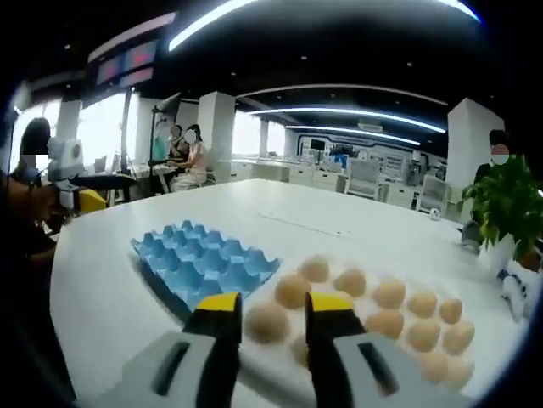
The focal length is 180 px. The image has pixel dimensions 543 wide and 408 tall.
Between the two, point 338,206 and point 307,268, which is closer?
point 307,268

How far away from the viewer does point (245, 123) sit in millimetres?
5565

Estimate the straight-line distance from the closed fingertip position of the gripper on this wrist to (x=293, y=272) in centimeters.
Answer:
9.6

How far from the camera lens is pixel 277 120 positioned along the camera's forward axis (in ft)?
19.737

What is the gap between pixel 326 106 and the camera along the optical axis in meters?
4.397

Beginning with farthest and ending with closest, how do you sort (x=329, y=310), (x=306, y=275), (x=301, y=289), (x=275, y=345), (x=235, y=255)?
1. (x=235, y=255)
2. (x=306, y=275)
3. (x=301, y=289)
4. (x=275, y=345)
5. (x=329, y=310)

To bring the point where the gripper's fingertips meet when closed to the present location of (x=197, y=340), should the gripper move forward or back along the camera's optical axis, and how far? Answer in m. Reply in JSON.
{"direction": "back", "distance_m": 0.072}

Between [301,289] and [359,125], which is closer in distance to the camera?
[301,289]

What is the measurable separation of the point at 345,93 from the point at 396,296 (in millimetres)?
4693

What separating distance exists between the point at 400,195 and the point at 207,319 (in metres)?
2.664

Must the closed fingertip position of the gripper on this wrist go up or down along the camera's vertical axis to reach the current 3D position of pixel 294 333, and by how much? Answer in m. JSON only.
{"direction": "down", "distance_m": 0.055}

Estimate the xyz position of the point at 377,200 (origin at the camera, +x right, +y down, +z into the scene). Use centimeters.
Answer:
(153.4, -14.9, 231.2)

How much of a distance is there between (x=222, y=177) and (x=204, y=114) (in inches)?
72.20

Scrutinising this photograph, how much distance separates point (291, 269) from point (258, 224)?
0.234 metres

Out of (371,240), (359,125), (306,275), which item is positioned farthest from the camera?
(359,125)

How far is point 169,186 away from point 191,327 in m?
2.410

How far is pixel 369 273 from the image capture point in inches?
8.47

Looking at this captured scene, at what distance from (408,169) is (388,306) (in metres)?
3.275

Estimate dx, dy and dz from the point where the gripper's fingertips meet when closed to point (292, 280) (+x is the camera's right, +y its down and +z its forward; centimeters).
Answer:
(0.8, 1.9, 5.3)

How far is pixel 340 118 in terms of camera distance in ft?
18.121

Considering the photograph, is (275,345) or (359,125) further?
(359,125)

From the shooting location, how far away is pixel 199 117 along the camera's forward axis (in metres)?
3.901

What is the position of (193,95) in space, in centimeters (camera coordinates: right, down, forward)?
(-222.1, -317.4, 382.3)

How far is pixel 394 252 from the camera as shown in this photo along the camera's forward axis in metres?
0.333

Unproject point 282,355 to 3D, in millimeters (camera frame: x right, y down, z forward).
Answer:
(7, 118, 109)

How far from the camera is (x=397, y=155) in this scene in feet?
17.648

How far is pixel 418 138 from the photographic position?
4593mm
